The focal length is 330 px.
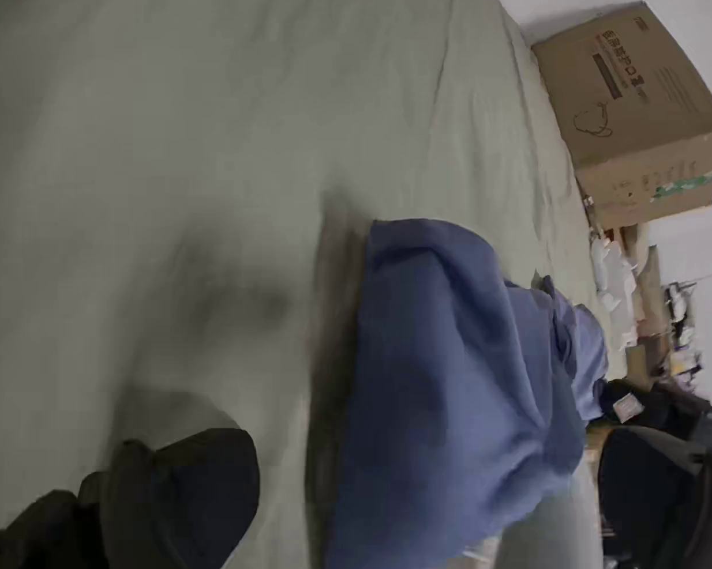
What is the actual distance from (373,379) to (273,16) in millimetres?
190

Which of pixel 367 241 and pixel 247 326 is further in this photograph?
pixel 367 241

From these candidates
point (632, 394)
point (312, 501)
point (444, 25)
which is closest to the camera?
point (312, 501)

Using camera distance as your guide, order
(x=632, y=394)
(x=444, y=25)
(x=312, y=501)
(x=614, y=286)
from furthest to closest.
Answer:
(x=614, y=286), (x=444, y=25), (x=632, y=394), (x=312, y=501)

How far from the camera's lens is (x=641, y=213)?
0.85 metres

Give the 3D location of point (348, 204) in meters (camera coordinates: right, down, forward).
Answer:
(-0.004, -0.038, 0.156)

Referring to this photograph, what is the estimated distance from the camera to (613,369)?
25.89 inches

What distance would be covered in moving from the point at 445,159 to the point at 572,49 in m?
1.08

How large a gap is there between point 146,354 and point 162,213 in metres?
0.05

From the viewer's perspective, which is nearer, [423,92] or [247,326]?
[247,326]

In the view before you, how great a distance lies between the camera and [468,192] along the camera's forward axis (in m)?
0.24

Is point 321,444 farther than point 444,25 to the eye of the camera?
No

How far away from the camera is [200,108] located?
112 millimetres

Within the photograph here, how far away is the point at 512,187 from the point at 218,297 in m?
0.31

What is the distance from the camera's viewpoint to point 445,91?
0.25m

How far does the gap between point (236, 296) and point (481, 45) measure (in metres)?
0.49

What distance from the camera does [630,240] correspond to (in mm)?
1080

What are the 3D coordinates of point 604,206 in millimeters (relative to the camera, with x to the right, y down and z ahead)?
(823, -273, 860)

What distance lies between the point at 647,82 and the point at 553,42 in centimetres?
40.6

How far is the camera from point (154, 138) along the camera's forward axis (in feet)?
0.33

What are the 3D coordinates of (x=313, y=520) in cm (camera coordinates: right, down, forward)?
(-2.3, 9.6, 11.3)

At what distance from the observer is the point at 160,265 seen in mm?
99

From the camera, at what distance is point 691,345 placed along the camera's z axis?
1726 millimetres
